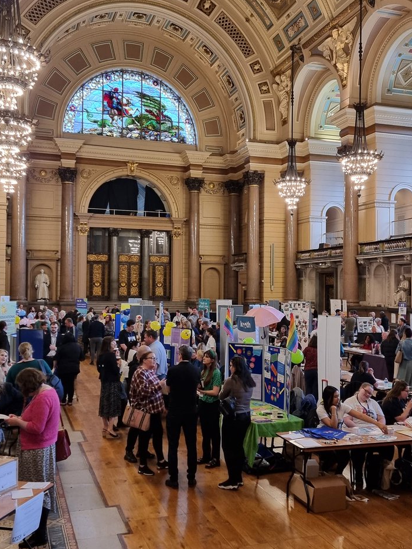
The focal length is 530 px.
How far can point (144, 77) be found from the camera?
25.9 metres

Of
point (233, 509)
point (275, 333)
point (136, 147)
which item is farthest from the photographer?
point (136, 147)

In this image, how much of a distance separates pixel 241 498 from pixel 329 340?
10.2 feet

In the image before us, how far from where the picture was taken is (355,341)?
1379 cm

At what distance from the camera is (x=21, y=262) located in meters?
21.5

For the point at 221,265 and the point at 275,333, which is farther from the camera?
the point at 221,265

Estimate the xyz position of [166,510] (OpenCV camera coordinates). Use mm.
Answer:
(-376, 2271, 5127)

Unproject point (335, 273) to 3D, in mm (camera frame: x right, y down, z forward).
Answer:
(4997, -26, 20196)

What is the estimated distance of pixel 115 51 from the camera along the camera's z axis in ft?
81.4

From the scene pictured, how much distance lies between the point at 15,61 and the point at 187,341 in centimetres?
555

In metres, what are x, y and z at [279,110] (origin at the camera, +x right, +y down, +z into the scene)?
(3.22, -7.20, 22.90)

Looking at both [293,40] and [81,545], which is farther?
[293,40]

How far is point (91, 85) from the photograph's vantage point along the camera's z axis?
24.9 metres

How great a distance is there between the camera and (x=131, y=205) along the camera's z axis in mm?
25757

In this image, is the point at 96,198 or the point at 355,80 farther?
the point at 96,198

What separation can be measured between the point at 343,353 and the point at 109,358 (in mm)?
7064

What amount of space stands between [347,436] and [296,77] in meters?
18.6

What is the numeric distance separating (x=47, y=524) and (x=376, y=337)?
10236mm

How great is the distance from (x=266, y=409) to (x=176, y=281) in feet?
63.9

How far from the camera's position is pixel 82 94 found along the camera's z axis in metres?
24.8

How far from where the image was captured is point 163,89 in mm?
26105

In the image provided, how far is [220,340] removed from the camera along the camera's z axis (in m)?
10.4

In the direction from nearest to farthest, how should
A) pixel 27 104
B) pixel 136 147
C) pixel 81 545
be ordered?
pixel 81 545 → pixel 27 104 → pixel 136 147
